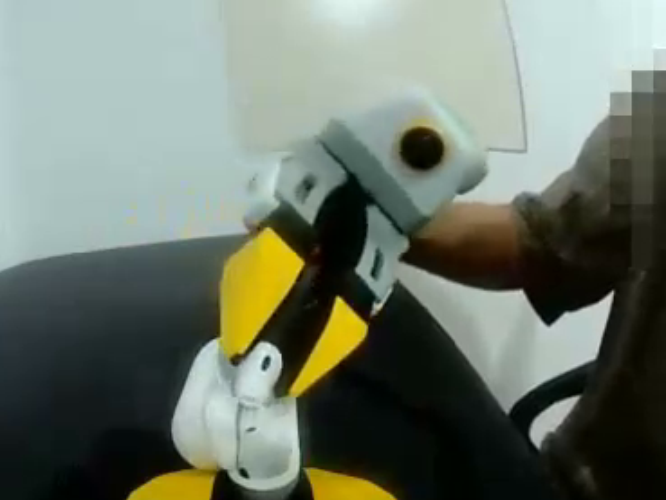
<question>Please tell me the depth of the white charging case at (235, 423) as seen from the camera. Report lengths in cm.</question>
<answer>It's roughly 9.5 centimeters from the lens.</answer>
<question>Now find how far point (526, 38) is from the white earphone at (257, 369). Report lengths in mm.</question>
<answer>It's about 893 millimeters.</answer>
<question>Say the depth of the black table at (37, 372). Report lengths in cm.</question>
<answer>18.8 centimeters.</answer>
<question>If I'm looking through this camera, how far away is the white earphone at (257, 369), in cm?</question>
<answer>Close to 11.3 centimeters.</answer>
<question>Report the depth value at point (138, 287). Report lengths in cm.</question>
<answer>37.2 centimeters, roughly.</answer>
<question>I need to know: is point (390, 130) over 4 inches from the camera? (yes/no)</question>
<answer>Yes</answer>
